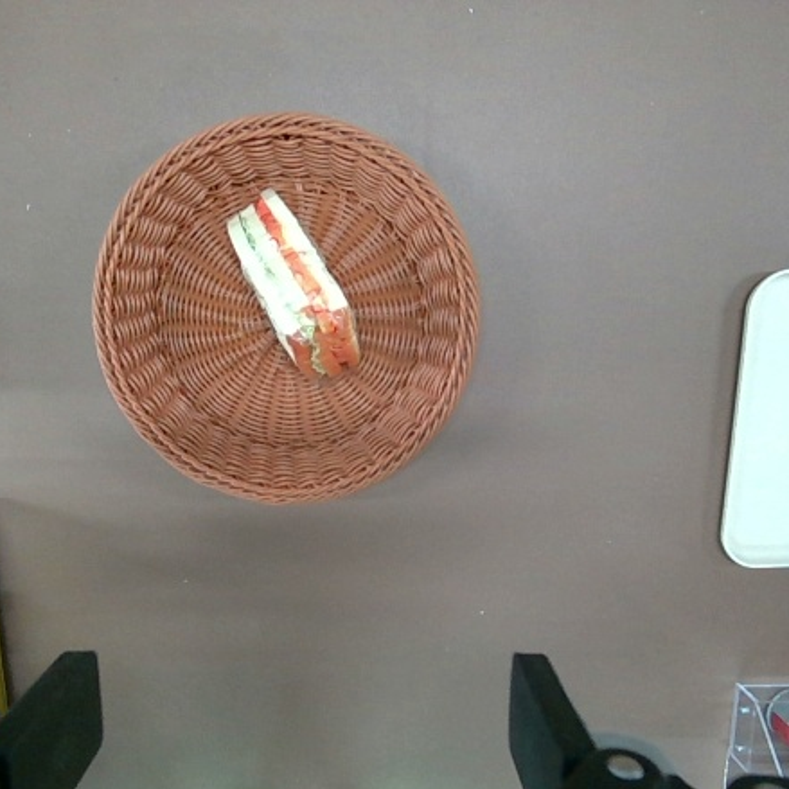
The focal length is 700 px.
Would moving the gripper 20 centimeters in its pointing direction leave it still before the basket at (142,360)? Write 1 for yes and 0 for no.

1

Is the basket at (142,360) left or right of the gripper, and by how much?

left 0.161 meters

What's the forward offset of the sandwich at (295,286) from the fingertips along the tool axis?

0.331 meters

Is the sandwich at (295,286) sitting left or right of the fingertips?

left

